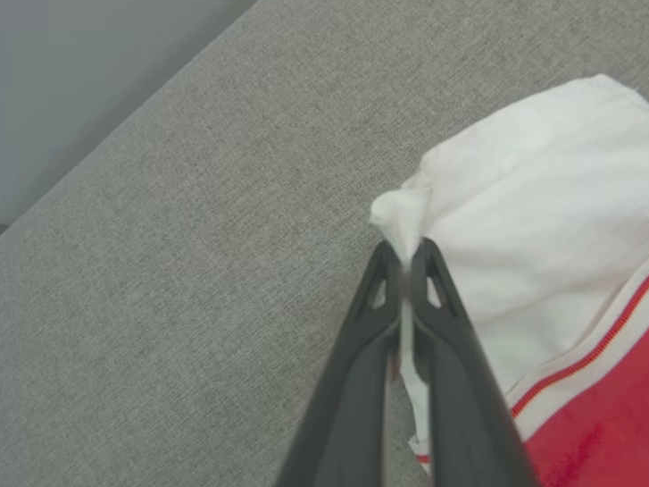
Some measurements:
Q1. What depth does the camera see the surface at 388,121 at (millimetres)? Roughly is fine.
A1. 189 mm.

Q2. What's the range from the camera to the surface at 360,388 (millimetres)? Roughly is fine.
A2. 68 mm.

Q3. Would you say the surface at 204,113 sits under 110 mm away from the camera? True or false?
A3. False.

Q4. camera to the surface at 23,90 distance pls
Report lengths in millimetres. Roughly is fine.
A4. 431 mm.

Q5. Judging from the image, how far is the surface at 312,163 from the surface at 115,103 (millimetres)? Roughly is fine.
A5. 379 mm.

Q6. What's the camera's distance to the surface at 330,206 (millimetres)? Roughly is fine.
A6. 191 mm.

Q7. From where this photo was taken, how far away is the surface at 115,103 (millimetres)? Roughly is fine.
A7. 489 mm.

